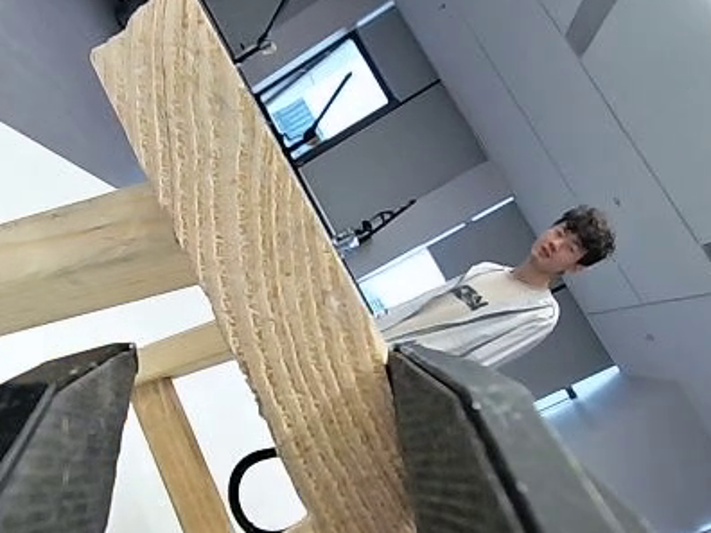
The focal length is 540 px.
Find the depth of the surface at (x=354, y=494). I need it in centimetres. About 9.6 centimetres
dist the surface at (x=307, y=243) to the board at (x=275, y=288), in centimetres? About 1.1 centimetres
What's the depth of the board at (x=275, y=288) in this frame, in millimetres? About 109 millimetres
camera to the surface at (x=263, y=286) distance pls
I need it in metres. About 0.109 metres
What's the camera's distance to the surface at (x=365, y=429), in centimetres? About 10.0 centimetres
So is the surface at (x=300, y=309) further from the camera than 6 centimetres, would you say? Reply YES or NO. YES
